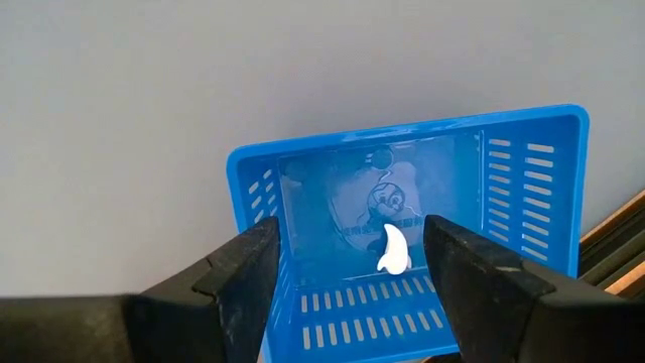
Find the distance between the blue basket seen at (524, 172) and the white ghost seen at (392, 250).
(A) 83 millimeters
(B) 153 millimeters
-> (A) 83 millimeters
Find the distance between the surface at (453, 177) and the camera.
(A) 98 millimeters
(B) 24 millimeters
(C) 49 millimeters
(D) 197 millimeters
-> (D) 197 millimeters
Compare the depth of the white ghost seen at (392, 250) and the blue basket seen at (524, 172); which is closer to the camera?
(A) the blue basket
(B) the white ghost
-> (A) the blue basket
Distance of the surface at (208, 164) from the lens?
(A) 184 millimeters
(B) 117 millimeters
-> (A) 184 millimeters
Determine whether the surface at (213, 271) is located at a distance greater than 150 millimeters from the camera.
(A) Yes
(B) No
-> (B) No
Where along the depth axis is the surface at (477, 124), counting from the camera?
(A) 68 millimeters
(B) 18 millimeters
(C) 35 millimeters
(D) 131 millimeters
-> (D) 131 millimeters
